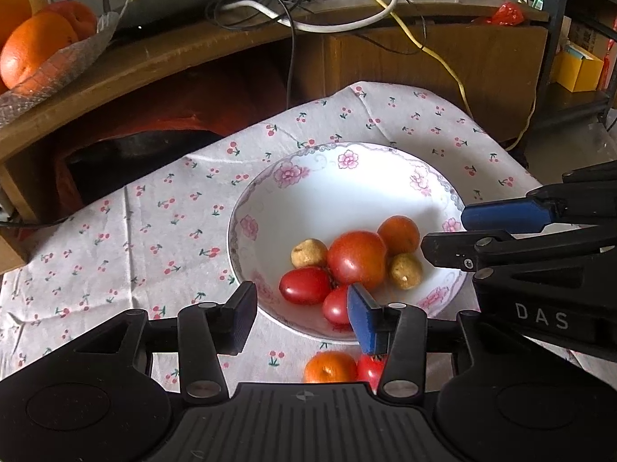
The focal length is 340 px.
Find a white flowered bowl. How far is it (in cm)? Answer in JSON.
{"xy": [328, 191], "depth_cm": 29.4}
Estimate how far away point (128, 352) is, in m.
0.07
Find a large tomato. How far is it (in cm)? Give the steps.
Location: (358, 253)
Opposite edges: (327, 258), (386, 261)
Size in the image = sqrt((386 - 327)^2 + (261 - 258)^2) = 59 px
Actual size ≈ 3.8 cm
Distance = focal length * actual size / size in the image = 340 * 3.8 / 59 = 21.9 cm
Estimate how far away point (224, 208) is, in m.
0.31
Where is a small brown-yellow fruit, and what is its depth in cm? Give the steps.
Location: (311, 253)
Opposite edges: (291, 254), (327, 251)
Size in the image = sqrt((327 - 291)^2 + (254 - 251)^2) = 36 px
Actual size ≈ 2.5 cm
Distance = focal length * actual size / size in the image = 340 * 2.5 / 36 = 23.6 cm
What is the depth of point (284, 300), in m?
0.22
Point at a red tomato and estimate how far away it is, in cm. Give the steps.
Location: (306, 285)
Opposite edges: (280, 290), (329, 282)
Size in the image = sqrt((329 - 280)^2 + (290 - 282)^2) = 50 px
Actual size ≈ 3.4 cm
Distance = focal length * actual size / size in the image = 340 * 3.4 / 50 = 23.1 cm
